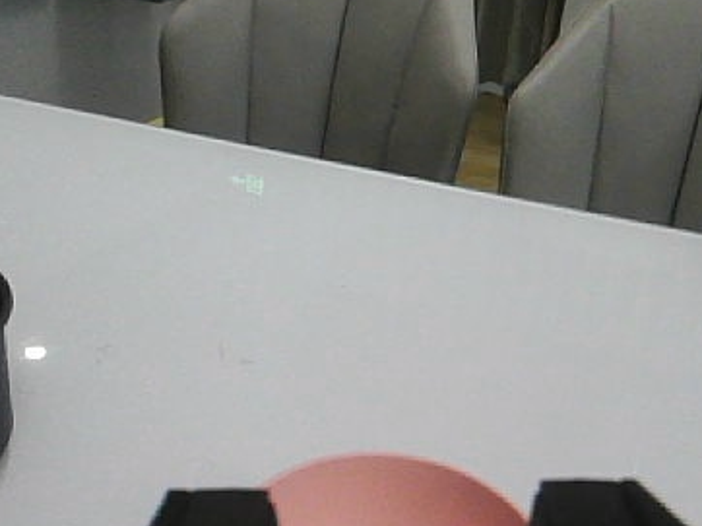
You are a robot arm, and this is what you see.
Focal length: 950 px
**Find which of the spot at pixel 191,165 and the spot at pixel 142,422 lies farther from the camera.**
the spot at pixel 191,165

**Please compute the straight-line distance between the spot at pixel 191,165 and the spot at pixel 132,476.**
0.482 m

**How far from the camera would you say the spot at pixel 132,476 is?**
0.505 m

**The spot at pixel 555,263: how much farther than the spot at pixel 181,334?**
0.155 m

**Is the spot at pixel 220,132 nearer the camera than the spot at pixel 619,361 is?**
no

